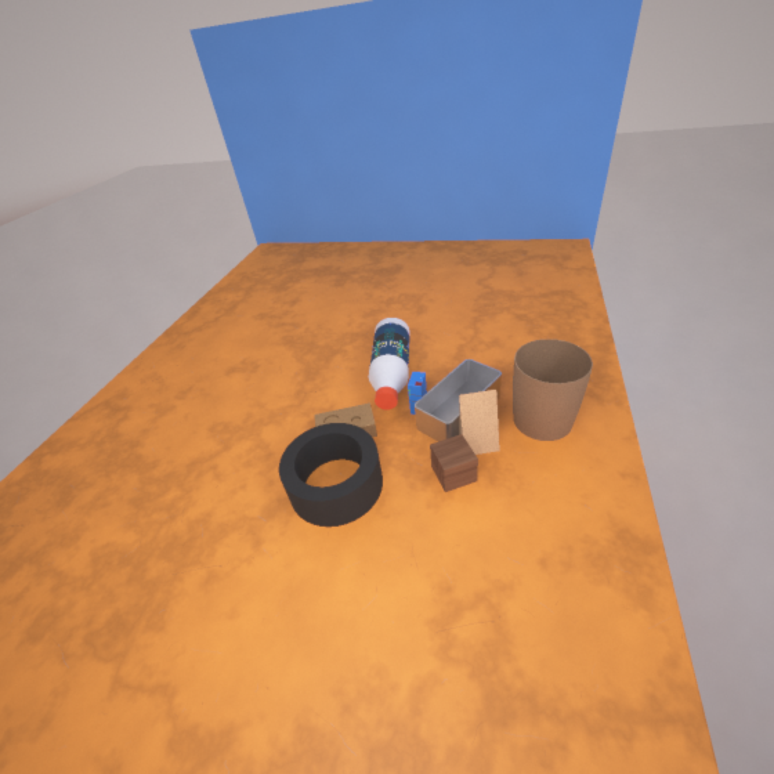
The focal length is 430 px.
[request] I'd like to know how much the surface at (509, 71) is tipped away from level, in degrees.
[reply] 90
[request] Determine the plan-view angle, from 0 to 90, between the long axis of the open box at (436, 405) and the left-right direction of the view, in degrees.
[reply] 47
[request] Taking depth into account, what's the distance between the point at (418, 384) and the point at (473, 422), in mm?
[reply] 87
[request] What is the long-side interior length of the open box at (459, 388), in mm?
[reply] 115
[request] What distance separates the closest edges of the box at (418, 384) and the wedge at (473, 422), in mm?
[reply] 64
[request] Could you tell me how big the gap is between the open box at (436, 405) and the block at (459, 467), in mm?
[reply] 21
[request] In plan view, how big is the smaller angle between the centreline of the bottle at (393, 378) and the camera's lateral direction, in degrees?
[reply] 87
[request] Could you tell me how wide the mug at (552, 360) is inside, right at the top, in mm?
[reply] 80
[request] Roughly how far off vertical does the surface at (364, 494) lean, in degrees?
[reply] 1
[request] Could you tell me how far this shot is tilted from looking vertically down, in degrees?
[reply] 50
